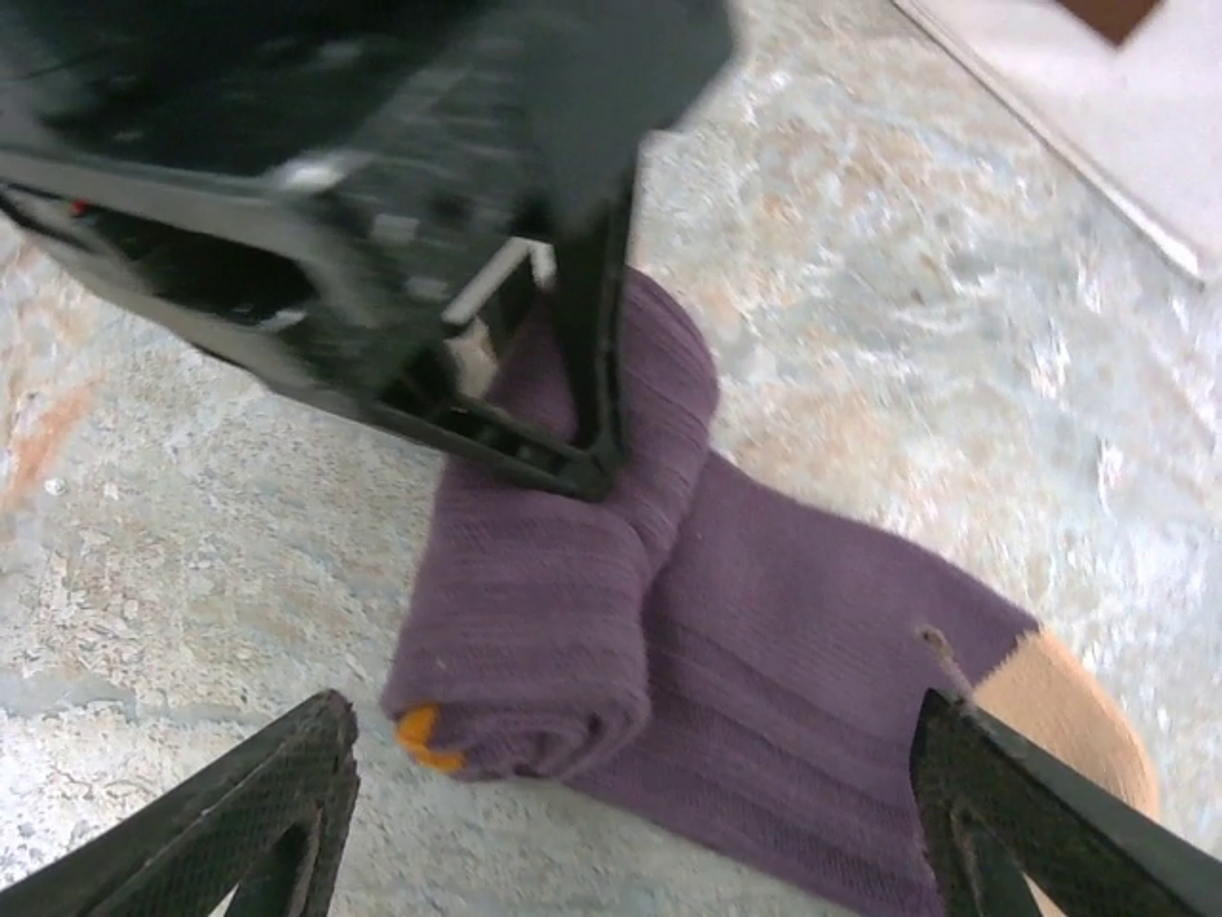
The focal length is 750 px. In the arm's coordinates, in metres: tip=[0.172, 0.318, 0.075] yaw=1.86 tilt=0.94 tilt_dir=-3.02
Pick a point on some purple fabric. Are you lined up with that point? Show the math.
Purple fabric: pixel (694, 648)
Spot straight below the gripper: (580, 760)
Error right in the picture ≈ 0.026 m
Error up in the picture ≈ 0.025 m
Picture right, in the arm's axes = (cos(yaw), sin(yaw)) = (cos(1.86), sin(1.86)) = (-0.285, 0.958)
Picture up, in the arm's axes = (-sin(yaw), cos(yaw)) = (-0.958, -0.285)
Move = error right × picture right + error up × picture up = 0.026 × (-0.285, 0.958) + 0.025 × (-0.958, -0.285) = (-0.031, 0.018) m
Target = tip + move = (0.172, 0.318) + (-0.031, 0.018) = (0.141, 0.336) m
Length of the move = √((-0.031)² + 0.018²) = 0.036 m
Lined up (within 0.02 m)? 0.036 ≥ 0.02, so no
